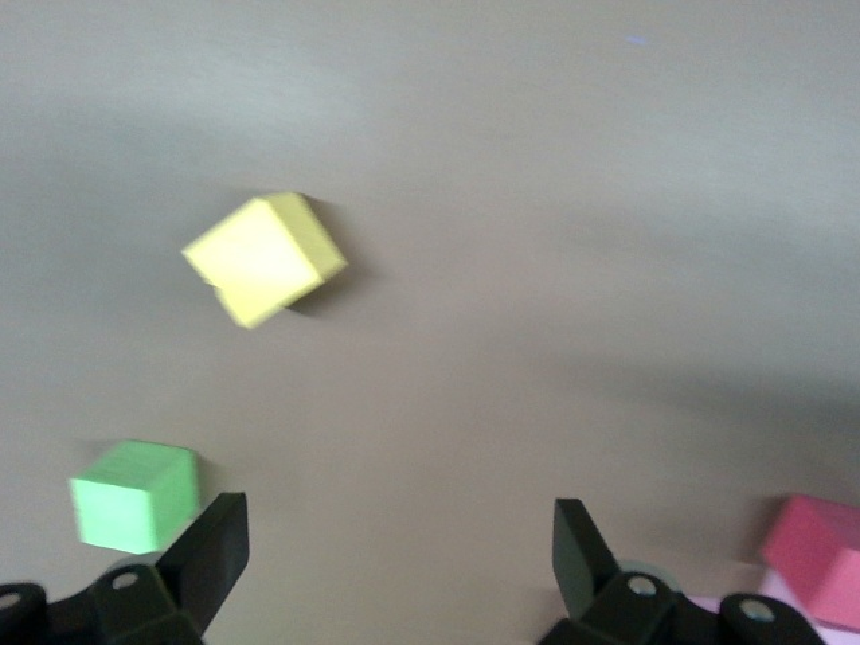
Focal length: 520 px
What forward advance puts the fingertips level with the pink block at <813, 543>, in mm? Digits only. 192
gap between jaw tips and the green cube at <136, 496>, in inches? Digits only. 12.1
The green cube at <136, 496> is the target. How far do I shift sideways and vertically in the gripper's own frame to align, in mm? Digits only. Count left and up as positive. (+210, -81)
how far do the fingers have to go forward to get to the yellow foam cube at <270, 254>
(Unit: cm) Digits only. 15.9
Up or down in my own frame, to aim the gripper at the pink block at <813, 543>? down
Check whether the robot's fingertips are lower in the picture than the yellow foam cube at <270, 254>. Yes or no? Yes.
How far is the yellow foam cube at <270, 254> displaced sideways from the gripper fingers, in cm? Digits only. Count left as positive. +8.9
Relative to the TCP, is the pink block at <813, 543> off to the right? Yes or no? Yes.
